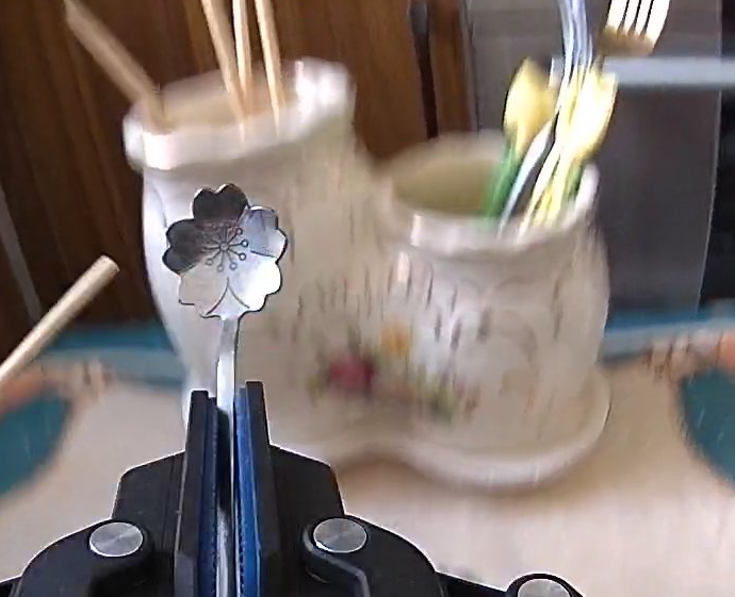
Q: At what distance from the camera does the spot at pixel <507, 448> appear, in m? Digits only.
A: 0.236
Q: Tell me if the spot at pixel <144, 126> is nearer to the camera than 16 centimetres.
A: no
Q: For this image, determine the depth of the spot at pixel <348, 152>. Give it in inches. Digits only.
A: 8.6
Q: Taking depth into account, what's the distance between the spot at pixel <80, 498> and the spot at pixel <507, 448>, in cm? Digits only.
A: 18.1
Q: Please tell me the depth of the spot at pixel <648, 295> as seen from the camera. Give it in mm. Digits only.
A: 535
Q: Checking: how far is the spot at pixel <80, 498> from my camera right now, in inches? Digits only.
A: 10.3
